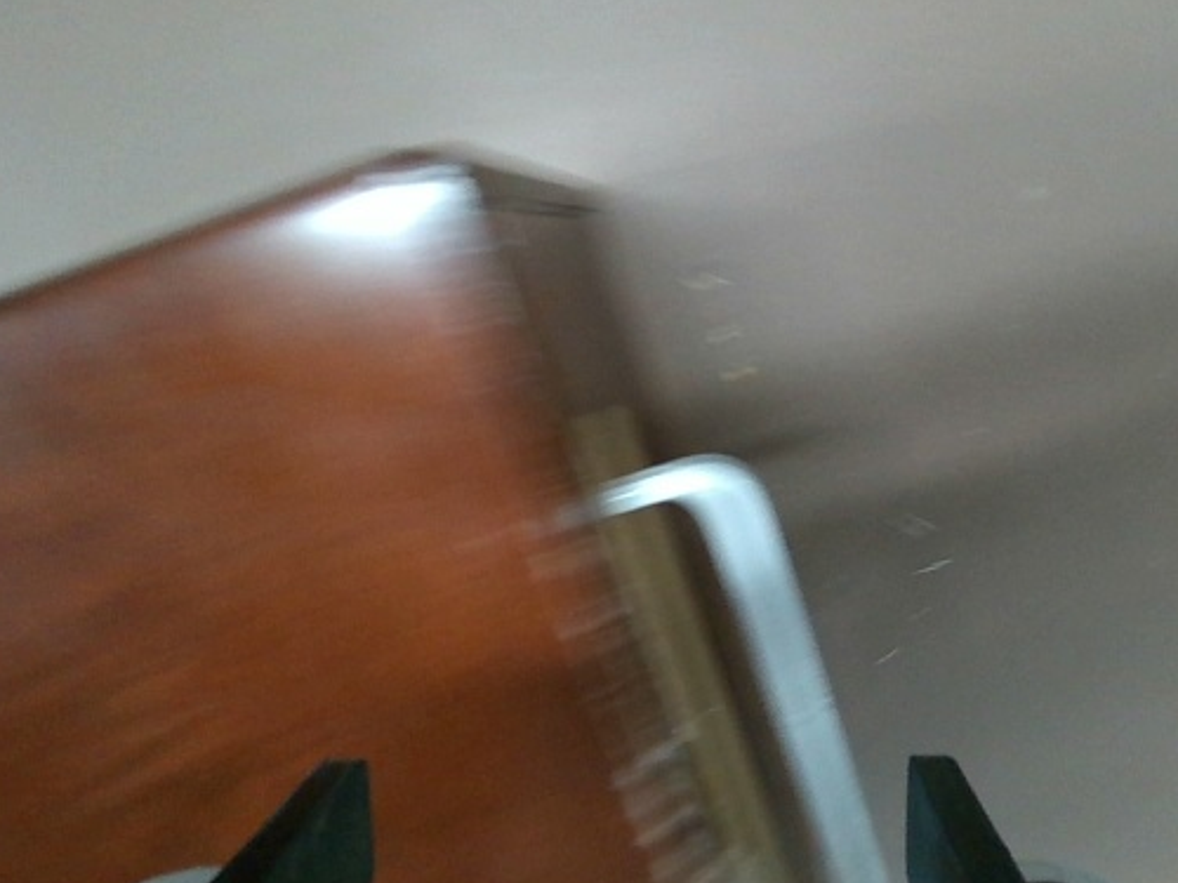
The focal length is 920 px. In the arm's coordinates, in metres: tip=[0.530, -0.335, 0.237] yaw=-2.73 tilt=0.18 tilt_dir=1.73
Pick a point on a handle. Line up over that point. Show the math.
Handle: at (719, 490)
Going straight down, the gripper lands at: (667, 633)
Offset right in the picture ≈ 0.012 m
Offset up in the picture ≈ 0.025 m
Picture right, in the arm's axes = (cos(yaw), sin(yaw)) = (cos(-2.73), sin(-2.73)) = (-0.916, -0.400)
Picture up, in the arm's axes = (-sin(yaw), cos(yaw)) = (0.400, -0.916)
Move = offset right * picture right + offset up * picture up = 0.012 * (-0.916, -0.400) + 0.025 * (0.400, -0.916) = (-0.001, -0.028) m
New position = tip + move = (0.530, -0.335) + (-0.001, -0.028) = (0.529, -0.363) m
Length of the move = sqrt((-0.001)^2 + (-0.028)^2) = 0.028 m
Already lined up (within 0.02 m)? 0.028 >= 0.02, so no
